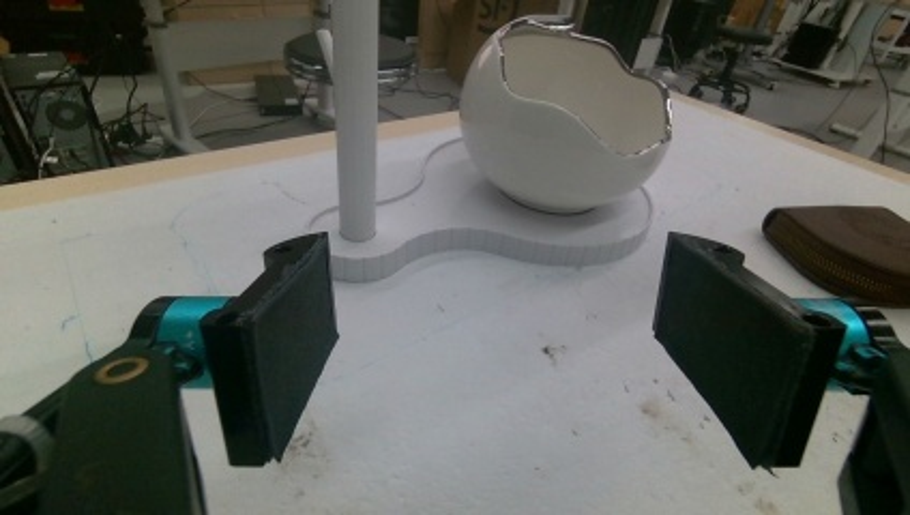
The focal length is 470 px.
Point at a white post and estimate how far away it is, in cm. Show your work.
Location: (365, 93)
Opposite edges: (335, 121), (376, 121)
Size in the image = 376 - 335 = 41 px
Real size ≈ 1.9 cm
Distance from the camera = focal length × real size / size in the image = 470 × 1.9 / 41 = 21.8 cm
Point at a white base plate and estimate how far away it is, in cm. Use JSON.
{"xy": [447, 211], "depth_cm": 29.6}
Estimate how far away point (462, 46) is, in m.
2.477
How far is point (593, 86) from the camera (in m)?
0.331
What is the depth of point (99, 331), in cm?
20.6
